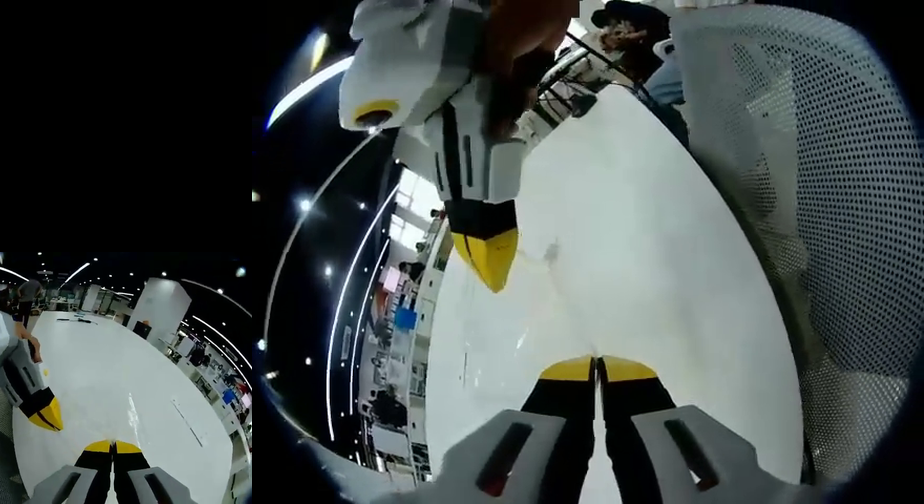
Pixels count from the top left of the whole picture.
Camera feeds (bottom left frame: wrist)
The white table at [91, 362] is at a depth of 0.44 meters.
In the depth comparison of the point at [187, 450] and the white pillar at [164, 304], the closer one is the point at [187, 450].
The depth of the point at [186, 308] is 2.10 meters.
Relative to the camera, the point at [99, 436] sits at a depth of 0.23 meters.
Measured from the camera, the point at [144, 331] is 2.27 meters away.
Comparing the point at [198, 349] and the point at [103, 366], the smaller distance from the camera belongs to the point at [103, 366].
